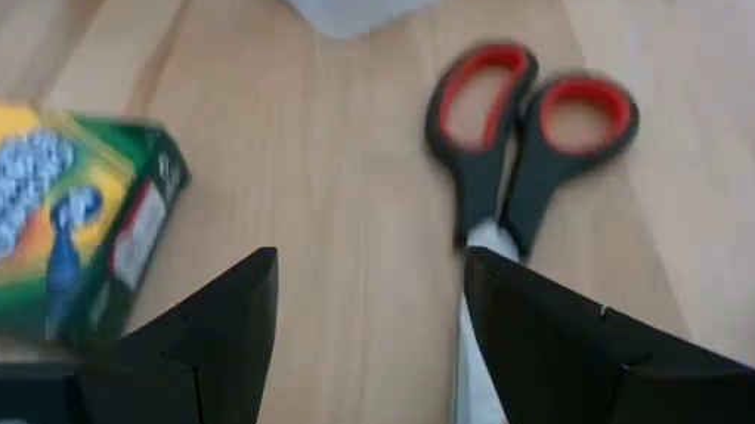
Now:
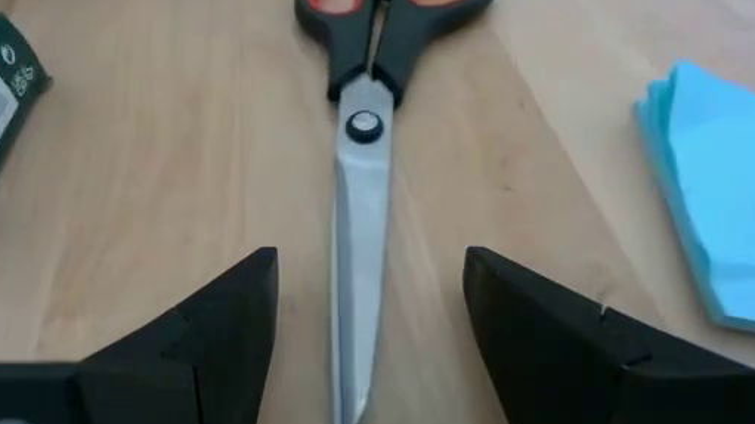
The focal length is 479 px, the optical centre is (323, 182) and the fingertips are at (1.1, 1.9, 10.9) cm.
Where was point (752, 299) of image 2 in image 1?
out of view
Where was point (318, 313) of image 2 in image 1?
out of view
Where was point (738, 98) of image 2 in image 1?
out of view
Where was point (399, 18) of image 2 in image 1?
[533, 161]
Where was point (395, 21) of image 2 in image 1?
[528, 163]
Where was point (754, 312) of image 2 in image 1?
out of view
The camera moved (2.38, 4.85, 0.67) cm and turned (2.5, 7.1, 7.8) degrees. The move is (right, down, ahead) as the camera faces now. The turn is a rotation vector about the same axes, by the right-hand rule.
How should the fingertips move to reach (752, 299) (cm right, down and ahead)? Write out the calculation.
Match in image 1: out of view, so can't triangulate
Estimated depth ≈ 10.2 cm
Right of the camera ≈ 9.3 cm
Down from the camera ≈ 2.5 cm
Offset = (right, down, depth) − fingertips = (9.3, 2.5, 10.2) − (1.1, 1.9, 10.9) = (8.2, 0.6, -0.7) cm
Is that point where the fingertips would close? no
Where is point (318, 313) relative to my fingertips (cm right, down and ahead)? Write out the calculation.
Match in image 1: out of view, so can't triangulate
Estimated depth ≈ 10.9 cm
Right of the camera = (x − centre x) × depth / focal length = (318 − 323) × 10.9 / 479 = -0.1 cm
Down from the camera = (y − centre y) × depth / focal length = (313 − 182) × 10.9 / 479 = 3.0 cm
Offset = (right, down, depth) − fingertips = (-0.1, 3.0, 10.9) − (1.1, 1.9, 10.9) = (-1.2, 1.1, 0.0) cm
Is that point where the fingertips would close? maybe
